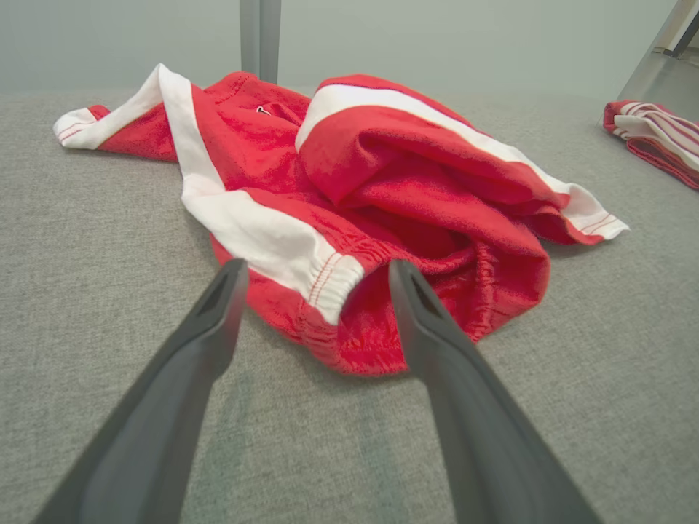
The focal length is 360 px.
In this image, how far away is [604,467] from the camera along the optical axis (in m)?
0.143

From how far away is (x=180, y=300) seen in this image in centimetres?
14.0

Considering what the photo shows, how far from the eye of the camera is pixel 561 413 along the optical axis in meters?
0.153

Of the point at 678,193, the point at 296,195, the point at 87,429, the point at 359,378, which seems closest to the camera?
the point at 87,429

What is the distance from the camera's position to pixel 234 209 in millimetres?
144

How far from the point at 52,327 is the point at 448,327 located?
13.8 centimetres

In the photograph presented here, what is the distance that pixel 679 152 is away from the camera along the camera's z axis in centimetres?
32.3

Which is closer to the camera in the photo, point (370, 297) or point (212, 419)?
point (212, 419)

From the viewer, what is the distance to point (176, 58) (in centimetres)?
51.1

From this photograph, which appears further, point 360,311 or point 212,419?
point 360,311

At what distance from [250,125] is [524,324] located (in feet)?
0.560

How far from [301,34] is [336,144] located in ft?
1.800

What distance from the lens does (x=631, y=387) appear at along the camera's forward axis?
0.560 feet

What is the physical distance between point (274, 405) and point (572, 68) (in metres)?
1.002

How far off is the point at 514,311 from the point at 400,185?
73mm

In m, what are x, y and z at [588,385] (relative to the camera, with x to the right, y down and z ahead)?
(0.104, 0.054, 0.166)

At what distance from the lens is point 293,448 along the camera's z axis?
0.389 feet

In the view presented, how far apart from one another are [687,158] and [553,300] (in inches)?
9.66

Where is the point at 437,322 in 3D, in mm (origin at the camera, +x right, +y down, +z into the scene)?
(20, 14, 85)

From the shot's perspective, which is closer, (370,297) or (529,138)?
(370,297)

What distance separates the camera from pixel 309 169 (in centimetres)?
15.4

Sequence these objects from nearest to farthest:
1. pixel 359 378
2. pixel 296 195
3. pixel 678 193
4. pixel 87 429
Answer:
pixel 87 429 < pixel 359 378 < pixel 296 195 < pixel 678 193

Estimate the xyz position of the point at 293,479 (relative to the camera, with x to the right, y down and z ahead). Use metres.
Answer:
(-0.018, 0.069, 0.113)
